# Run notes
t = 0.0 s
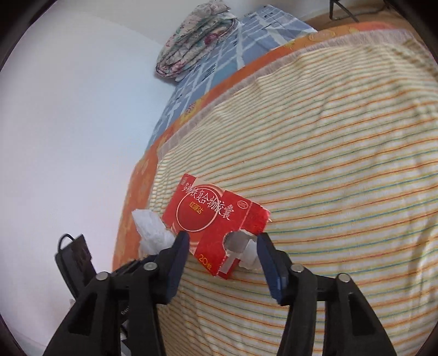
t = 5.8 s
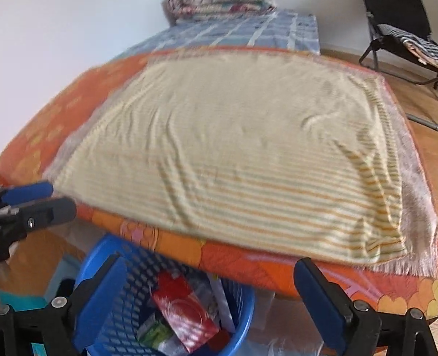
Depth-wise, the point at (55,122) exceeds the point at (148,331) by 20.0cm.
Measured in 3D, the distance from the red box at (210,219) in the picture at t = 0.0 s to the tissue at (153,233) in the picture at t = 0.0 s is 8.0cm.
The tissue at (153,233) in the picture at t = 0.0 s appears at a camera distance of 18.7cm.
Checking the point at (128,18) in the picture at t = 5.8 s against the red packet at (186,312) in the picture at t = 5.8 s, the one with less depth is the red packet at (186,312) in the picture at t = 5.8 s.
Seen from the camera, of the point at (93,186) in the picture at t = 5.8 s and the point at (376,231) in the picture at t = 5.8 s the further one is the point at (93,186) in the picture at t = 5.8 s.
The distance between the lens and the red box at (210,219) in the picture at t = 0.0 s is 15.9cm.
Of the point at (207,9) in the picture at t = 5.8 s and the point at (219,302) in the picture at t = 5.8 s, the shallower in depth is the point at (219,302) in the picture at t = 5.8 s.
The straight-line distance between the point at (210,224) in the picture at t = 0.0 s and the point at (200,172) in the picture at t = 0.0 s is 11.0cm.
